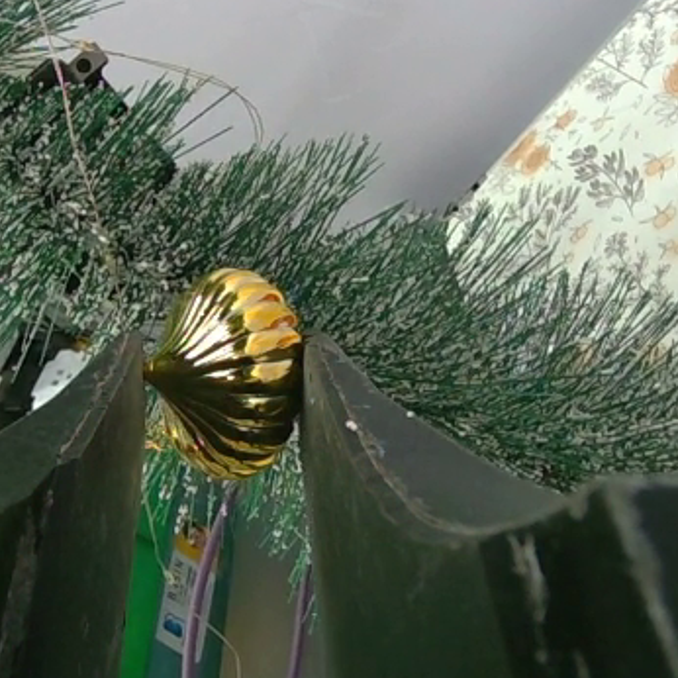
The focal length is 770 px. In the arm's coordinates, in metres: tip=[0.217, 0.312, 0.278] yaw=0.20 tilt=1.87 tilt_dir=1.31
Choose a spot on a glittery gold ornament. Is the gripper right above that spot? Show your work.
Glittery gold ornament: pixel (226, 367)
Spot straight below the gripper: (218, 353)
Error right in the image ≈ 0.004 m
Error up in the image ≈ -0.012 m
Image right, in the arm's axes = (cos(yaw), sin(yaw)) = (cos(0.20), sin(0.20)) = (0.980, 0.199)
Image up, in the arm's axes = (-sin(yaw), cos(yaw)) = (-0.199, 0.980)
Move = error right × image right + error up × image up = 0.004 × (0.980, 0.199) + (-0.012) × (-0.199, 0.980) = (0.006, -0.011) m
Goal = tip + move = (0.217, 0.312) + (0.006, -0.011) = (0.223, 0.301) m
Distance to move = √(0.006² + (-0.011)²) = 0.013 m
Lined up (within 0.02 m)? 0.013 < 0.02, so yes
